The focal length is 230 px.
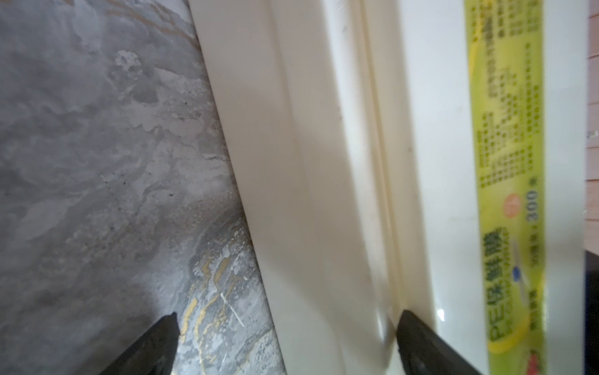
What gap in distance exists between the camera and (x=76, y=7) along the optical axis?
8.2 cm

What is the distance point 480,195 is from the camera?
7.7 cm

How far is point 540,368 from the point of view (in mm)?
101

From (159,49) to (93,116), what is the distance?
0.041 metres

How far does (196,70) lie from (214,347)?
13.3cm

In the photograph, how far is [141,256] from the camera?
95mm

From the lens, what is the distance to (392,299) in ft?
0.273

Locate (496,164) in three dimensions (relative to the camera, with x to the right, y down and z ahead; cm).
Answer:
(6.2, -0.7, 7.8)

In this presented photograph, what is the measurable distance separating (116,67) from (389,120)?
10.6 cm

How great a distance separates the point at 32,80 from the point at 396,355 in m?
0.156

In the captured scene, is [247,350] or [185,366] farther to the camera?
[247,350]

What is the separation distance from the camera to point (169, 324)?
0.084m

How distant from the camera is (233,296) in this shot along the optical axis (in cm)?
12.7

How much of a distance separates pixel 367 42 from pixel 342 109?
0.019 metres

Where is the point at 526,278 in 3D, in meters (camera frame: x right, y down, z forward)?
(0.084, 0.031, 0.091)

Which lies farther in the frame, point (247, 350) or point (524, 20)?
point (247, 350)

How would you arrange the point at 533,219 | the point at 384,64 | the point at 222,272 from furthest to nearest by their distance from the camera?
the point at 222,272 > the point at 533,219 > the point at 384,64

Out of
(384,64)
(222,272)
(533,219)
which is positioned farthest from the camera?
(222,272)

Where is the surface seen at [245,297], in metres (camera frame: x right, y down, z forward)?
(-0.032, 0.060, 0.133)

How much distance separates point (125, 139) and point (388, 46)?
0.101m

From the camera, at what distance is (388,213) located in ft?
0.257

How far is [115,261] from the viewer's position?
88 mm

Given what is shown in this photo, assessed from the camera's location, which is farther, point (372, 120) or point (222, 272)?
point (222, 272)
